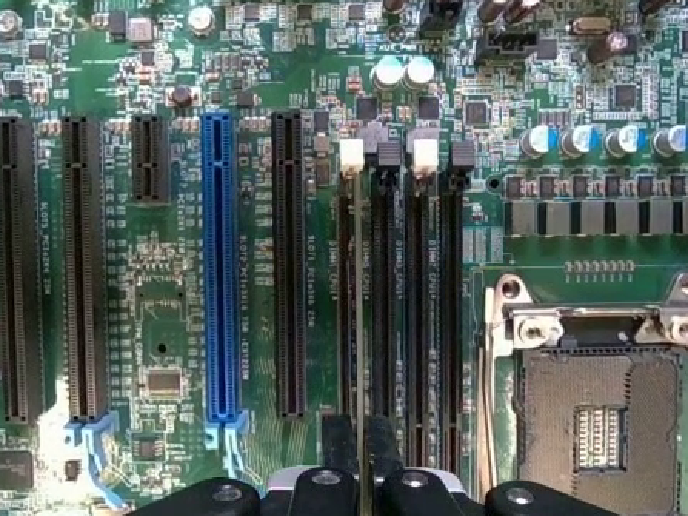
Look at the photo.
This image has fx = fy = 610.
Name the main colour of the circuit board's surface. The circuit board's surface is green.
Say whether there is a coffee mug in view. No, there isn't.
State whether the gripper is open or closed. The gripper is closed on a thin, upright board.
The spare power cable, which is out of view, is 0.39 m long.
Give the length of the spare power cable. 0.39 m
Could you estimate how far the spot at pixel (x=122, y=331) is from the camera? A rough figure will do. 180 millimetres.
